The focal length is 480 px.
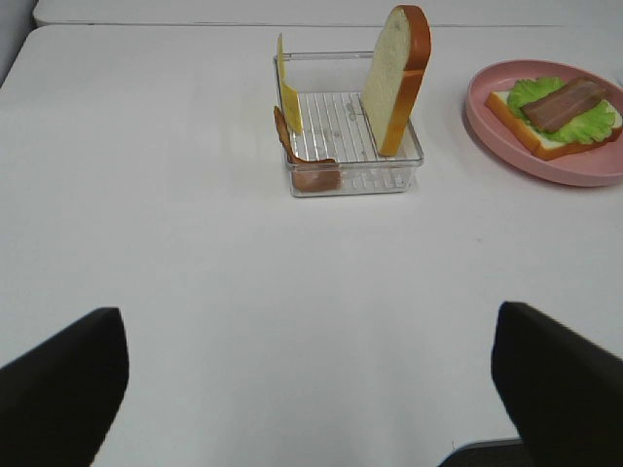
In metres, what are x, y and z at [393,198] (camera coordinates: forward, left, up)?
(0.490, -0.086, 0.014)

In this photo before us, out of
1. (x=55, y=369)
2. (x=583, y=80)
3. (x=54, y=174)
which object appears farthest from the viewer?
(x=583, y=80)

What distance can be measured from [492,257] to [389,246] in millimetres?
95

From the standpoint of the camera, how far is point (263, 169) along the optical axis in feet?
1.66

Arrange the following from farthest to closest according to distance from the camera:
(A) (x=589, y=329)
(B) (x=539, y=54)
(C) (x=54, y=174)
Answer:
(B) (x=539, y=54)
(C) (x=54, y=174)
(A) (x=589, y=329)

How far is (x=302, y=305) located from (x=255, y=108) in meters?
0.27

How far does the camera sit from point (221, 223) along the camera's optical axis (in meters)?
0.46

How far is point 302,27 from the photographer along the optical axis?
0.70 metres

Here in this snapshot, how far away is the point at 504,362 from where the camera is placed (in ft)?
0.38

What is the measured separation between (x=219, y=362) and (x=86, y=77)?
410 millimetres

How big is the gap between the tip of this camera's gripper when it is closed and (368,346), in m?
0.28

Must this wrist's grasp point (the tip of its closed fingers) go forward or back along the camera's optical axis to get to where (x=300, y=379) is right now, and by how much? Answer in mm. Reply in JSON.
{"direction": "forward", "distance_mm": 240}

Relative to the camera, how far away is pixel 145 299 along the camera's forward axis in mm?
398

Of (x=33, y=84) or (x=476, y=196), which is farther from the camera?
(x=33, y=84)

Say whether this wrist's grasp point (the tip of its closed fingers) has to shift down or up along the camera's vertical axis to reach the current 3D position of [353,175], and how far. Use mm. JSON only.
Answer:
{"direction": "up", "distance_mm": 67}

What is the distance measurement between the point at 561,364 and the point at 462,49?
26.28 inches

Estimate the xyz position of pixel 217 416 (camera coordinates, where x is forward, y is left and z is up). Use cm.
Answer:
(34.1, 6.5, -14.4)

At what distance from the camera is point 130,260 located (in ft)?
1.38

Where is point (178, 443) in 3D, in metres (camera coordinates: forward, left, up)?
(0.328, 0.089, -0.156)

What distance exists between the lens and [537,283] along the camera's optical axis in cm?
43.1

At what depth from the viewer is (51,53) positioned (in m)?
0.62

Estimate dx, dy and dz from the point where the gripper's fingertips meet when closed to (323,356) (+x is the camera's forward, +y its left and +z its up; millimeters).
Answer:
(253, -11, -81)

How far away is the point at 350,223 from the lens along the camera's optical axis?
46.5 cm

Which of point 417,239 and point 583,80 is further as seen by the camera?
point 583,80

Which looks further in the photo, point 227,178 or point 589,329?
point 227,178

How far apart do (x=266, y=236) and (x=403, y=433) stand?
0.659ft

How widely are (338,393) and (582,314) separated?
22.4 centimetres
